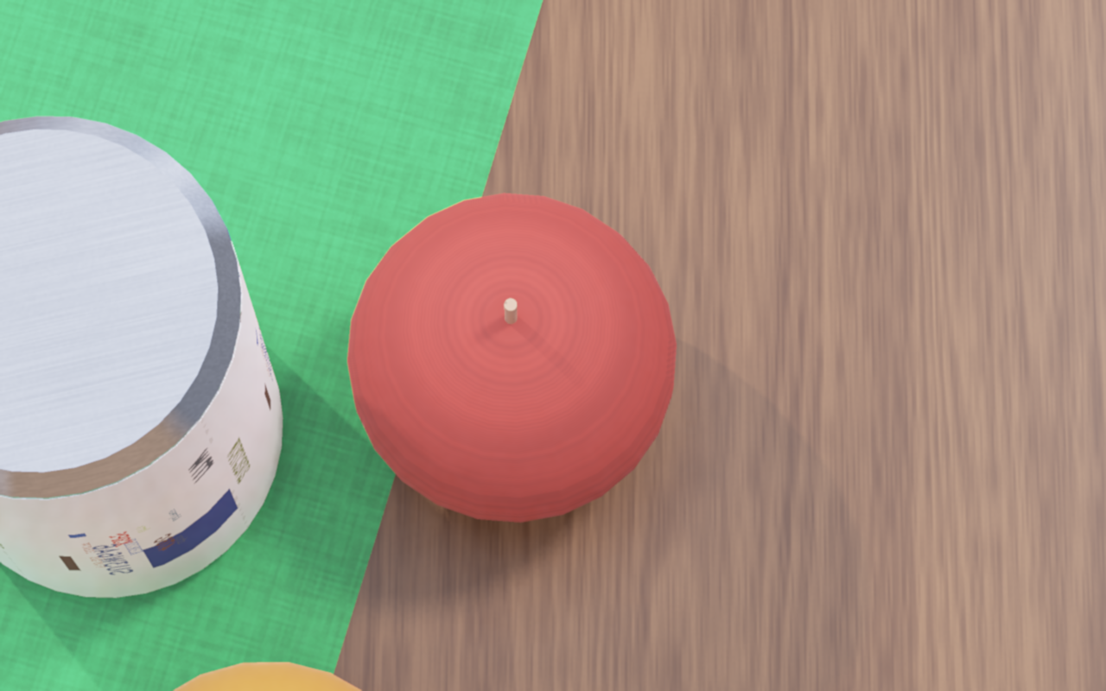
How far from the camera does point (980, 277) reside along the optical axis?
723mm

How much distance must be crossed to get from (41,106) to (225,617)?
12.4 centimetres

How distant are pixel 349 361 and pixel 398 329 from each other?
22mm

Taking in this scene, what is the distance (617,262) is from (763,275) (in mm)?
65

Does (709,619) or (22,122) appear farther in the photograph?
(709,619)

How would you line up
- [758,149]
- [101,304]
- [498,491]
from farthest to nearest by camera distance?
[758,149], [498,491], [101,304]

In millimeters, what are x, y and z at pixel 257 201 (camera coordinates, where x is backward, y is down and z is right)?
(-726, -32, -66)

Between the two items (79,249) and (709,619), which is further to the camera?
(709,619)

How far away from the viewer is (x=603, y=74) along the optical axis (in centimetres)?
73.4

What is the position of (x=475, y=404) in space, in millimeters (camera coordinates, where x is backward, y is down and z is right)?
(-654, 12, -15)

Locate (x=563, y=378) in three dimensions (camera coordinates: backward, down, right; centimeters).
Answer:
(-65.4, 0.7, 0.2)

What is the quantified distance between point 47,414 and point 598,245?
0.126m

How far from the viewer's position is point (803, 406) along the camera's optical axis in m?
0.715

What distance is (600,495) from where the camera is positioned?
0.680 metres

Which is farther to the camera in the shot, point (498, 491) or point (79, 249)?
point (498, 491)

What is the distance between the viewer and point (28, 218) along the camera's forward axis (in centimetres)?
61.0

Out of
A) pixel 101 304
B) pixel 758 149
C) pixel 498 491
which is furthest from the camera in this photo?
pixel 758 149

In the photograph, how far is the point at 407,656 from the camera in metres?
0.701

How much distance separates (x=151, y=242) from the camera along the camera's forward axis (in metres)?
0.609

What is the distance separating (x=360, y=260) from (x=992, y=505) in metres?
0.148

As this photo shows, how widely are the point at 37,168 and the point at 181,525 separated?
0.278 feet

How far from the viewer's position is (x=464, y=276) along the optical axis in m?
0.658

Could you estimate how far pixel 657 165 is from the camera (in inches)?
28.71
